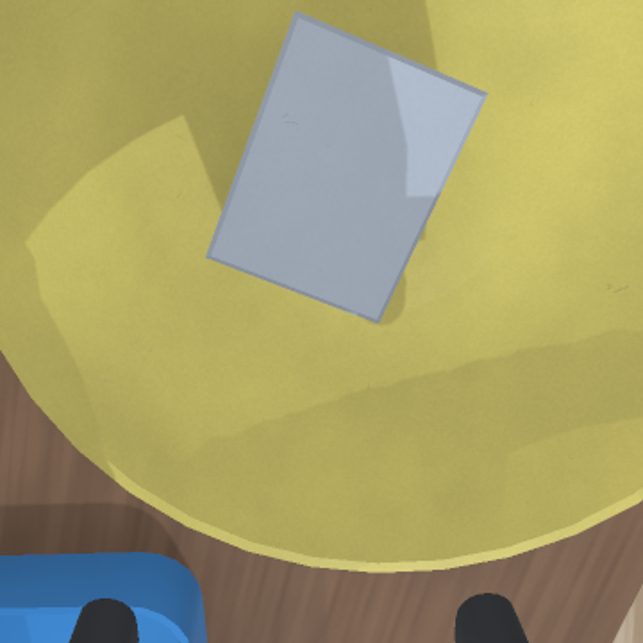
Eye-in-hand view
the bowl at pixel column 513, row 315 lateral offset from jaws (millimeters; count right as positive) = 61
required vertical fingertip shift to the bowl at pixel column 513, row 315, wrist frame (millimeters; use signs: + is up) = 51
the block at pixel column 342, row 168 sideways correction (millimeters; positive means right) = 9
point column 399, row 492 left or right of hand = right
